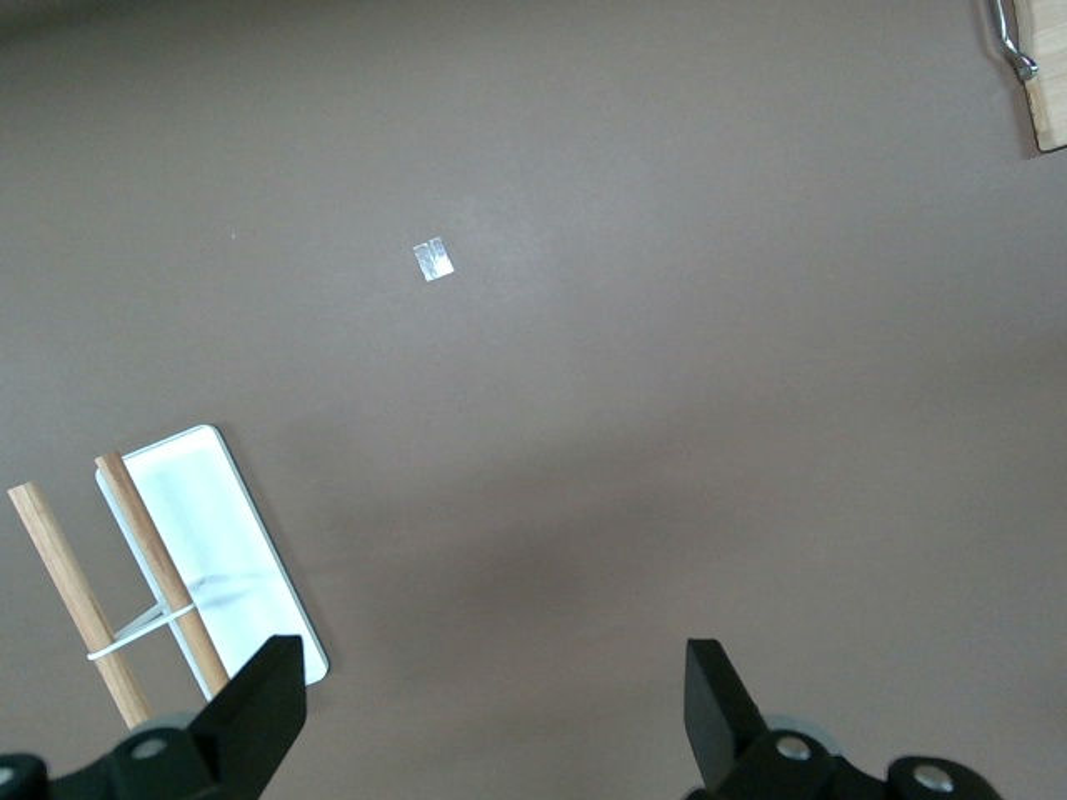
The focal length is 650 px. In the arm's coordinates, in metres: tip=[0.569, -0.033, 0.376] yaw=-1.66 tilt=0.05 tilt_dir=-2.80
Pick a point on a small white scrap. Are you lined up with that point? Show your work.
Small white scrap: at (430, 254)
Spot straight below the gripper: (517, 420)
Gap right in the picture ≈ -0.068 m
Gap up in the picture ≈ 0.139 m
Picture right, in the arm's axes = (cos(yaw), sin(yaw)) = (cos(-1.66), sin(-1.66)) = (-0.089, -0.996)
Picture up, in the arm's axes = (-sin(yaw), cos(yaw)) = (0.996, -0.089)
Move = gap right * picture right + gap up * picture up = -0.068 * (-0.089, -0.996) + 0.139 * (0.996, -0.089) = (0.144, 0.055) m
New position = tip + move = (0.569, -0.033) + (0.144, 0.055) = (0.713, 0.022) m
Length of the move = sqrt(0.144^2 + 0.055^2) = 0.154 m
Lined up (within 0.02 m)? 0.154 >= 0.02, so no
